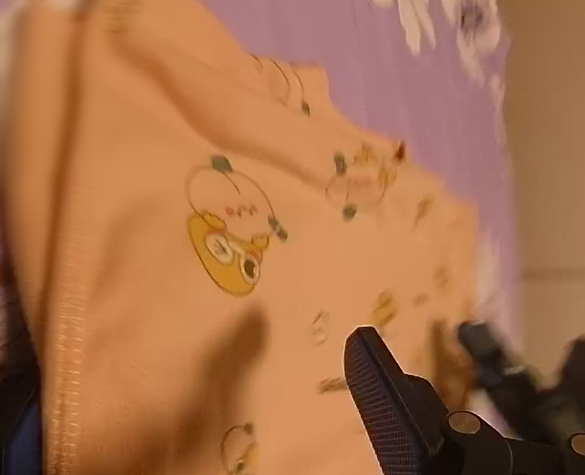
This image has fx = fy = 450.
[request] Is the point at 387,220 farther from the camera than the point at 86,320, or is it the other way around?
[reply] point at 387,220
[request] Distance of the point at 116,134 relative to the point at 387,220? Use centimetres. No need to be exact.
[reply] 17
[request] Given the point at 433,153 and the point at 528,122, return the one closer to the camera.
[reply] point at 433,153
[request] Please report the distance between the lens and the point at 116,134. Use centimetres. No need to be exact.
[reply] 11
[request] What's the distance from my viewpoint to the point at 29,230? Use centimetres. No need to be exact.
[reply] 9
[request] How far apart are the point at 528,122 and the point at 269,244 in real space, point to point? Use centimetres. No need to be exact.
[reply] 123
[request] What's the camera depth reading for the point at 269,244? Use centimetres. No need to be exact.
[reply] 16
